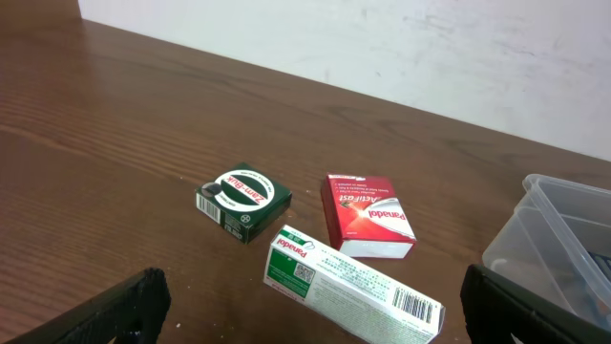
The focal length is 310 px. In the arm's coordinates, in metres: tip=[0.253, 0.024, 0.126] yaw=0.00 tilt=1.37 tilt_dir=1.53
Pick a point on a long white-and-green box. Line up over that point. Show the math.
Long white-and-green box: pixel (374, 306)
Spot straight below the gripper: below the image
Offset right in the image ≈ 0.066 m
Offset up in the image ≈ 0.050 m
Image right, in the arm's axes = (cos(yaw), sin(yaw)) = (cos(0.00), sin(0.00)) = (1.000, 0.000)
Image up, in the arm's axes = (-sin(yaw), cos(yaw)) = (0.000, 1.000)
Move = offset right × image right + offset up × image up = 0.066 × (1.000, 0.000) + 0.050 × (0.000, 1.000) = (0.066, 0.050) m
Target = tip + move = (0.253, 0.024) + (0.066, 0.050) = (0.319, 0.074) m
Distance to move = √(0.066² + 0.050²) = 0.083 m
Lined up before moving (within 0.02 m)? 0.083 ≥ 0.02, so no
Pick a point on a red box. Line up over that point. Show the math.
Red box: pixel (368, 224)
Spot straight below the gripper: below the image
Offset right in the image ≈ 0.081 m
Offset up in the image ≈ 0.139 m
Image right, in the arm's axes = (cos(yaw), sin(yaw)) = (cos(0.00), sin(0.00)) = (1.000, 0.000)
Image up, in the arm's axes = (-sin(yaw), cos(yaw)) = (0.000, 1.000)
Move = offset right × image right + offset up × image up = 0.081 × (1.000, 0.000) + 0.139 × (0.000, 1.000) = (0.081, 0.139) m
Target = tip + move = (0.253, 0.024) + (0.081, 0.139) = (0.334, 0.163) m
Distance to move = √(0.081² + 0.139²) = 0.161 m
Lined up before moving (within 0.02 m)? 0.161 ≥ 0.02, so no
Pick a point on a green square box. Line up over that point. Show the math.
Green square box: pixel (242, 200)
Spot straight below the gripper: below the image
Offset right in the image ≈ -0.034 m
Offset up in the image ≈ 0.150 m
Image right, in the arm's axes = (cos(yaw), sin(yaw)) = (cos(0.00), sin(0.00)) = (1.000, 0.000)
Image up, in the arm's axes = (-sin(yaw), cos(yaw)) = (0.000, 1.000)
Move = offset right × image right + offset up × image up = -0.034 × (1.000, 0.000) + 0.150 × (0.000, 1.000) = (-0.034, 0.150) m
Target = tip + move = (0.253, 0.024) + (-0.034, 0.150) = (0.219, 0.174) m
Distance to move = √((-0.034)² + 0.150²) = 0.154 m
Lined up before moving (within 0.02 m)? 0.154 ≥ 0.02, so no
